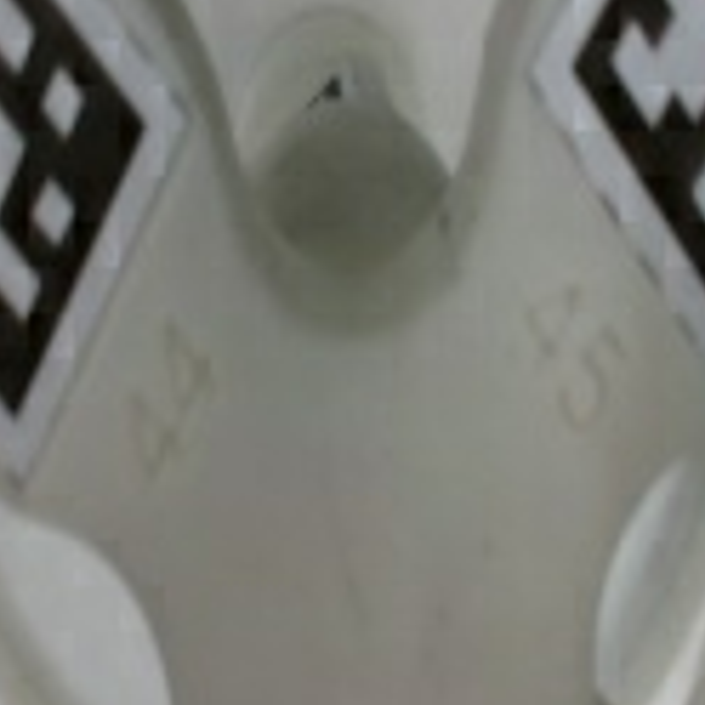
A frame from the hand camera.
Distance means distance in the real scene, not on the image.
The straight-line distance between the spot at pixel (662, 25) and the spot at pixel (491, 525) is 0.029 metres.
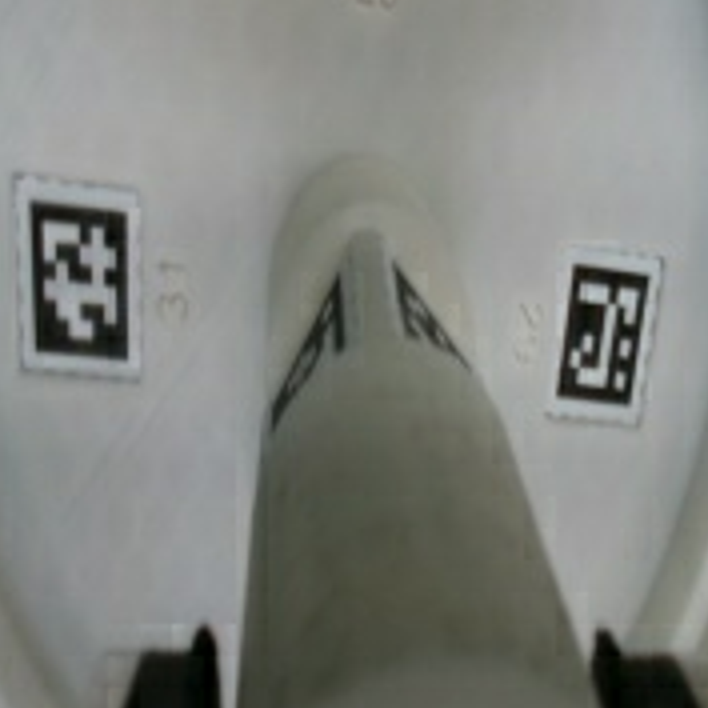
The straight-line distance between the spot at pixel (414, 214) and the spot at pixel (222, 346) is 0.046 metres.
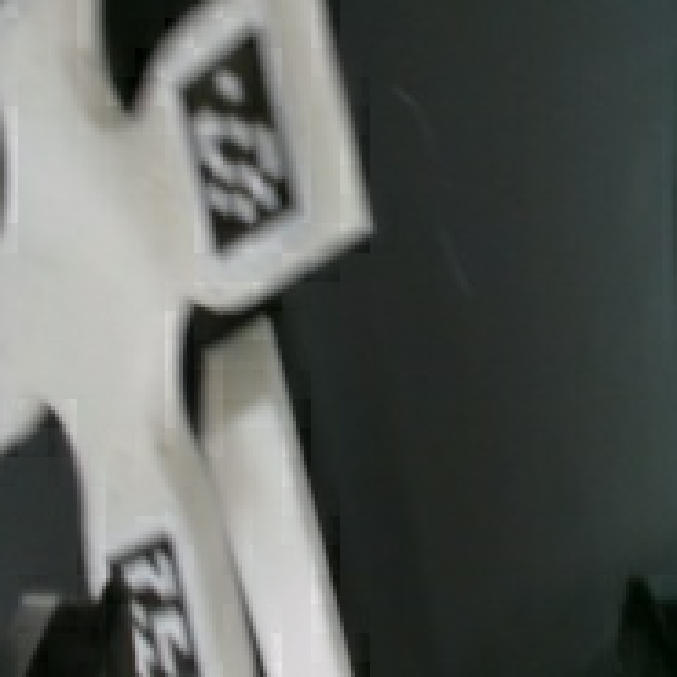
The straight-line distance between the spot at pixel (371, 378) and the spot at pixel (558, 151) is 0.071 metres.
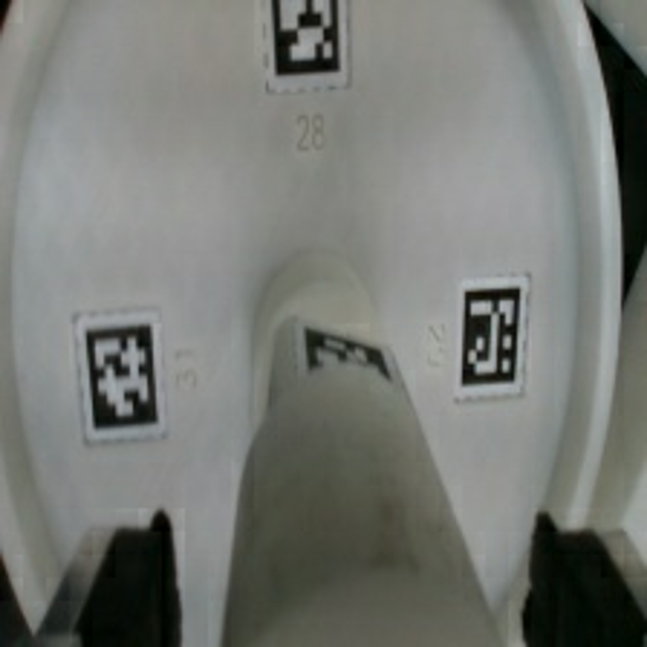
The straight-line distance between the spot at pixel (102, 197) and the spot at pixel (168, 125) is 0.023 metres.
